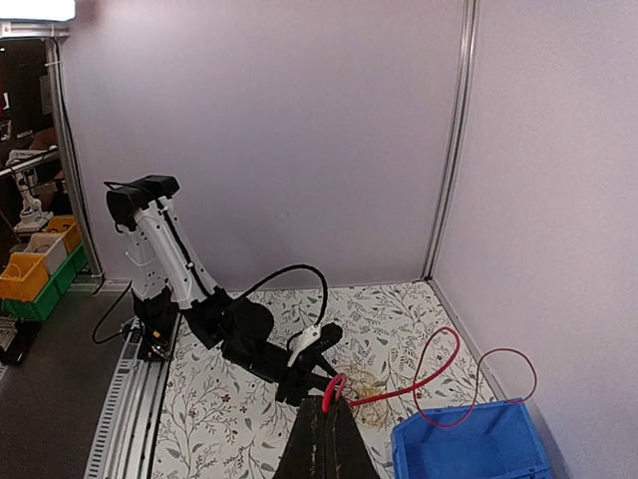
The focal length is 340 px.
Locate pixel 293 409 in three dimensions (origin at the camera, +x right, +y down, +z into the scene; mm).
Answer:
(-53, 337, 609)

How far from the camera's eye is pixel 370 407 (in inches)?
24.29

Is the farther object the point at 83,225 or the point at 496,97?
the point at 83,225

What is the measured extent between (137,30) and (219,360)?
2.568 feet

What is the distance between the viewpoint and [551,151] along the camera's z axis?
1.661 feet

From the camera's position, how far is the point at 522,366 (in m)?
0.59

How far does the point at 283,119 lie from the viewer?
769 millimetres

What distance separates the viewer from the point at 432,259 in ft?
3.34

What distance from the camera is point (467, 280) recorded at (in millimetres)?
828

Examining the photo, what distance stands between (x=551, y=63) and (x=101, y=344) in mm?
1150

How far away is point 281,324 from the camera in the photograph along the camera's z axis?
820 mm

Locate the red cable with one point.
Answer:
[439, 371]

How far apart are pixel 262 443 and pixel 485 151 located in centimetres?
78.1

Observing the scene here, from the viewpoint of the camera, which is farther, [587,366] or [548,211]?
[548,211]

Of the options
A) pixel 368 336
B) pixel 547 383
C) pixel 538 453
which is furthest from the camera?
pixel 368 336

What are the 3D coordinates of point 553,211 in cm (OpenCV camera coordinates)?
(42.3, -4.8, 51.6)

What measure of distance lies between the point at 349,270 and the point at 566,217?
644 mm

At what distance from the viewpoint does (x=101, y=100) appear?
26.30 inches
